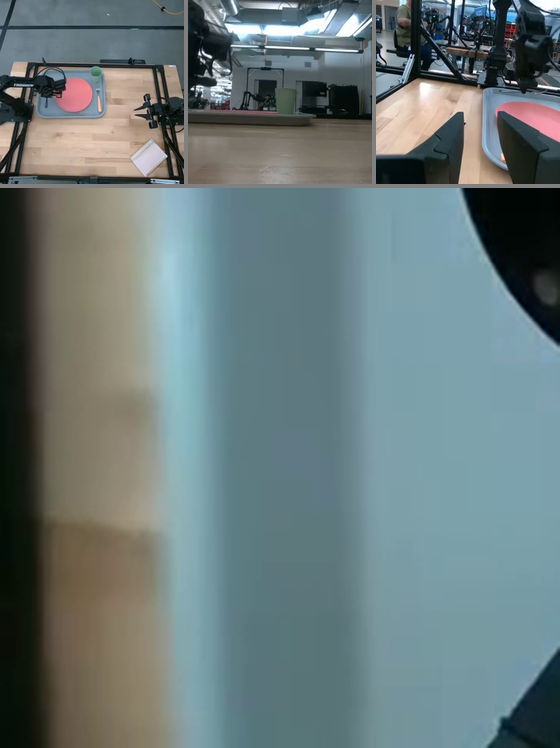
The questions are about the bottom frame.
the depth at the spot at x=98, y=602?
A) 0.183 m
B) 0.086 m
A)
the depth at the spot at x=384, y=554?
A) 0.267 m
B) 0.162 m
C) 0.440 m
B)
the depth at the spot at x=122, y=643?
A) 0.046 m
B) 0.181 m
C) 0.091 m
B)
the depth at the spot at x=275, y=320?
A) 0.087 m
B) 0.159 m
B)
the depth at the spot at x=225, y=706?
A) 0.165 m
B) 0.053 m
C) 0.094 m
A)
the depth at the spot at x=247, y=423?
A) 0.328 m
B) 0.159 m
B)
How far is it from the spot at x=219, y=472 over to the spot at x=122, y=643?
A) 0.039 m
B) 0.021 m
A)
